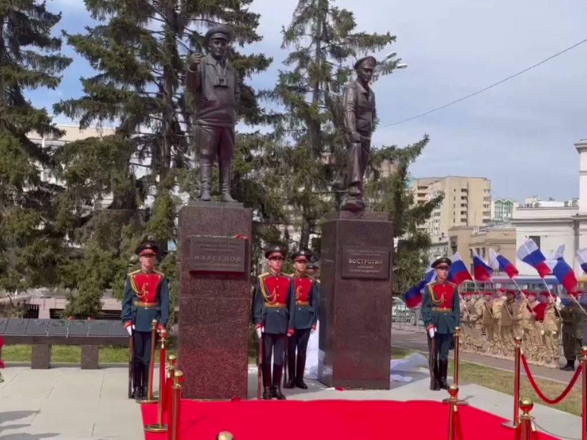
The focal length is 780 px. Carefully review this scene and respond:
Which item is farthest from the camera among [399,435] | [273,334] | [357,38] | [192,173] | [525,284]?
[525,284]

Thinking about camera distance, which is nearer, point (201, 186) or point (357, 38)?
point (201, 186)

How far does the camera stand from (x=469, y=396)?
34.4ft

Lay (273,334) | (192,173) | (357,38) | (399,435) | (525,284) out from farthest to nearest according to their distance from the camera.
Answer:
(525,284), (357,38), (192,173), (273,334), (399,435)

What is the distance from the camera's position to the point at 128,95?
721 inches

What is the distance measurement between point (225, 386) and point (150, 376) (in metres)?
0.90

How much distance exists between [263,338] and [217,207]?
1755mm

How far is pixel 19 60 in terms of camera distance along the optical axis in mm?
20445

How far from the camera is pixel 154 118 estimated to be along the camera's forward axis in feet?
63.6

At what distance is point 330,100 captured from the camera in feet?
69.8

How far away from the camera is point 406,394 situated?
408 inches

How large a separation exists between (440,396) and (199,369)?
130 inches

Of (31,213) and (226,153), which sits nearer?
(226,153)

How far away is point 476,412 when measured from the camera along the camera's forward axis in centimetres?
896

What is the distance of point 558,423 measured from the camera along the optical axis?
28.7 feet

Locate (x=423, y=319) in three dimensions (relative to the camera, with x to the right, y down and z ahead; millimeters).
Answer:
(1846, 1421, 11119)

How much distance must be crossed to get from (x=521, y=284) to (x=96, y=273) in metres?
31.9

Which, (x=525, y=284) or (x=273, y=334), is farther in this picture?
(x=525, y=284)

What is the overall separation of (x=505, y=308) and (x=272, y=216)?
5.82 m

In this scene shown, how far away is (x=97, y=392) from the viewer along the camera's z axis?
33.2 feet

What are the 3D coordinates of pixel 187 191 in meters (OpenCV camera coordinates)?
(-2.40, -0.64, 17.78)

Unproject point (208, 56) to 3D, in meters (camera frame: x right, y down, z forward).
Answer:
(-1.06, -2.05, 9.78)

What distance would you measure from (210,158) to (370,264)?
9.23 ft
